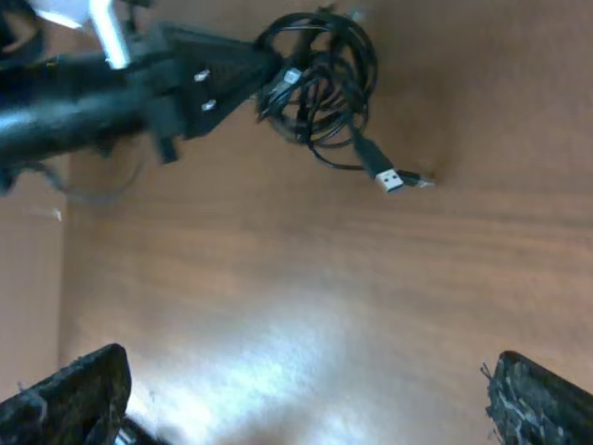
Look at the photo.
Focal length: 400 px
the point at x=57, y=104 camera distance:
9.1 inches
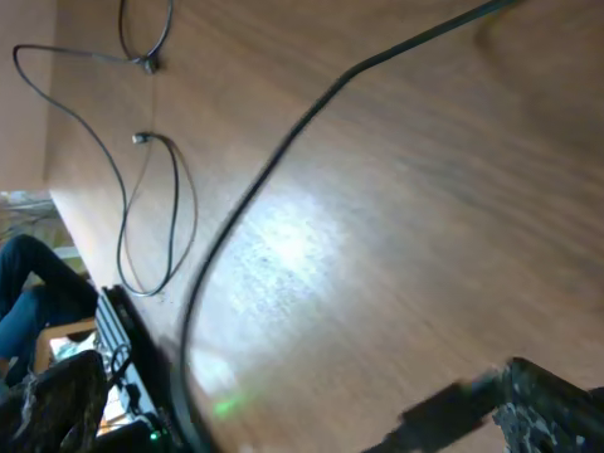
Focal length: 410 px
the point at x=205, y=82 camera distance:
13.2 inches
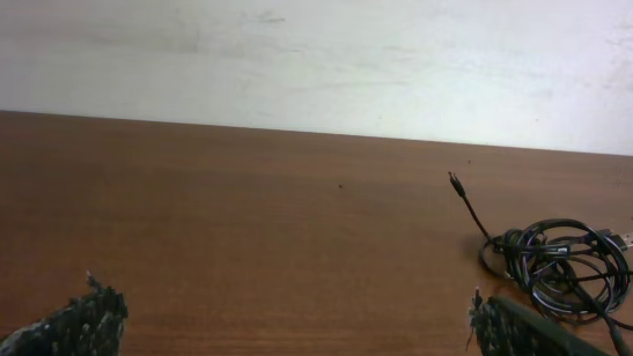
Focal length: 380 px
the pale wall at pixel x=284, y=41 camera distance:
22.1 inches
